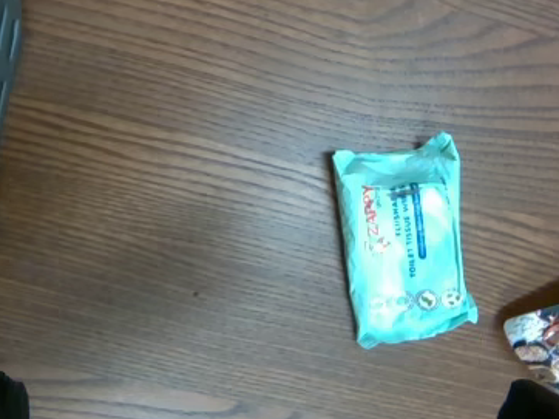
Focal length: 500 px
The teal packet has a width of 3in.
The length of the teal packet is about 5in.
